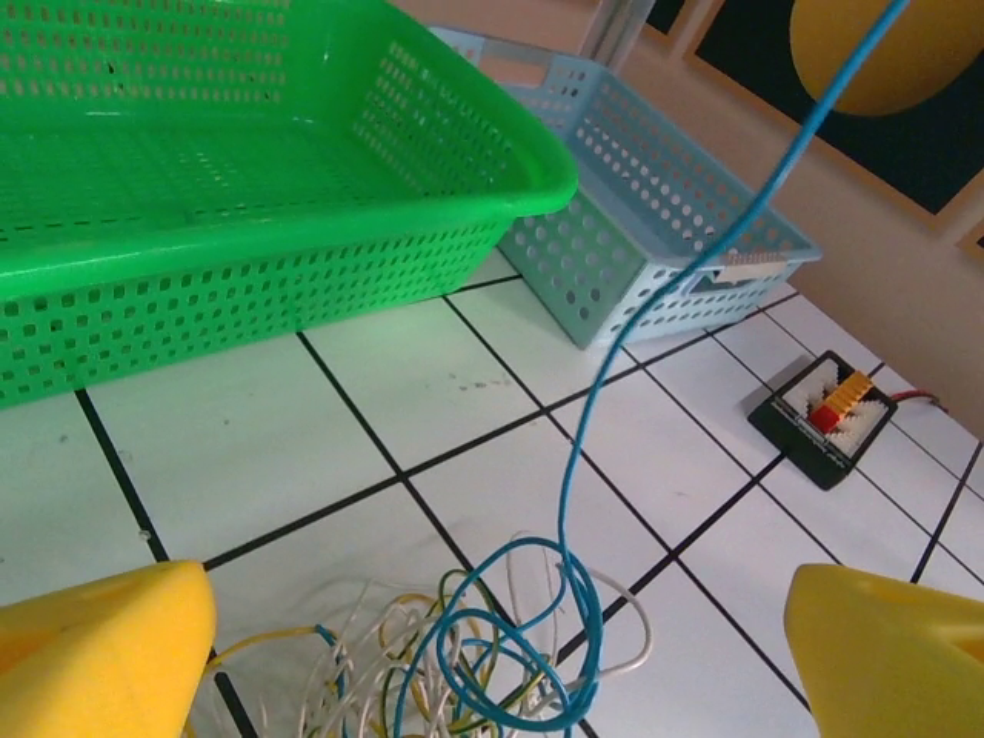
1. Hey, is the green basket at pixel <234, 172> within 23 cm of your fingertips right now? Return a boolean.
false
